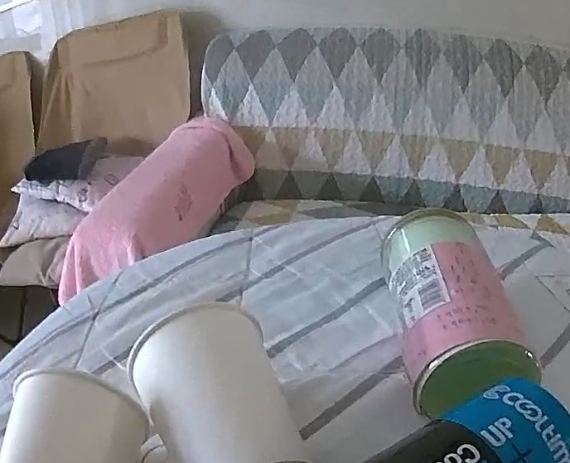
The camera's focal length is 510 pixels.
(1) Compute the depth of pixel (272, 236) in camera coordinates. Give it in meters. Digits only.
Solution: 0.43
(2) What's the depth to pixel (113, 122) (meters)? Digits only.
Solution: 1.48
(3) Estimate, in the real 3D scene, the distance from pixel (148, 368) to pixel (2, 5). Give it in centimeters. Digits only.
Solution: 176
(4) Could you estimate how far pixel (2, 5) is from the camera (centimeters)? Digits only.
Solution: 145
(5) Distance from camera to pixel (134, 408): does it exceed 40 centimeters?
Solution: No
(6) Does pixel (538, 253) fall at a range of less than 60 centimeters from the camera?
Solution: Yes
